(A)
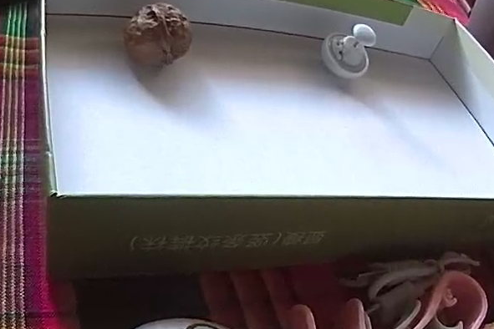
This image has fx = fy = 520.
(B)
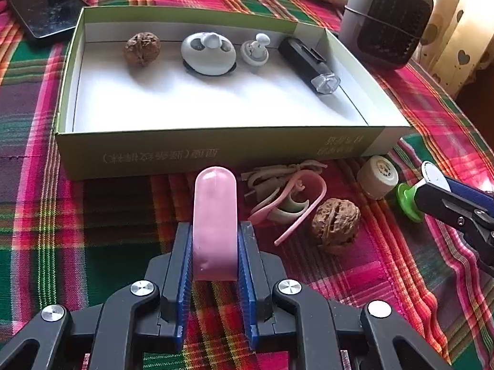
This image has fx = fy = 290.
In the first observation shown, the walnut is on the left.
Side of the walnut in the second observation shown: left.
